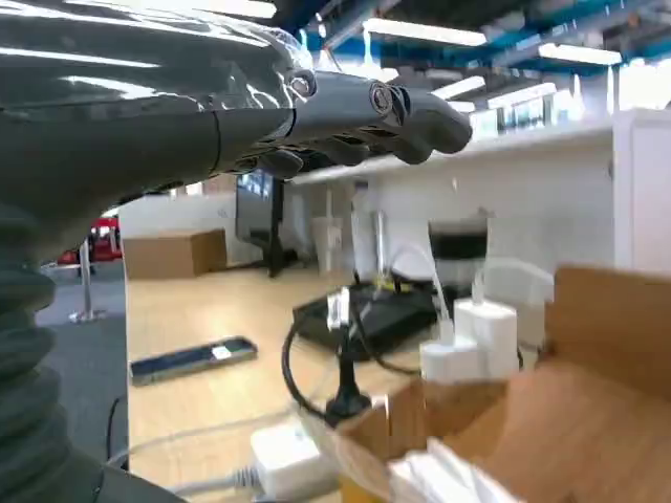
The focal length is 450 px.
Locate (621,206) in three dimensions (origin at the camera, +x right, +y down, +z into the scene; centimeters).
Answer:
(23.7, -3.7, 35.9)

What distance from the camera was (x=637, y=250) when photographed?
35.9 centimetres

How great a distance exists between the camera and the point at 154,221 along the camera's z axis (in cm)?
141.6

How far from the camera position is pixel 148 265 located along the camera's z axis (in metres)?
1.26

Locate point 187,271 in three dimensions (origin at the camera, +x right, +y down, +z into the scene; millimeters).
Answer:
(-401, 56, 1240)

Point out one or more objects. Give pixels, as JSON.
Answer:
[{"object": "black desk phone", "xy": [383, 315]}, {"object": "white power strip", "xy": [289, 461]}]

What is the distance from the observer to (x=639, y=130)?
34.9 cm

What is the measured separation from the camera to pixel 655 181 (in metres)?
0.36

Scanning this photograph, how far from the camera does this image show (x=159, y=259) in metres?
1.26

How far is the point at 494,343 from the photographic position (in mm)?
331

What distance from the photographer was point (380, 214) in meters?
1.05
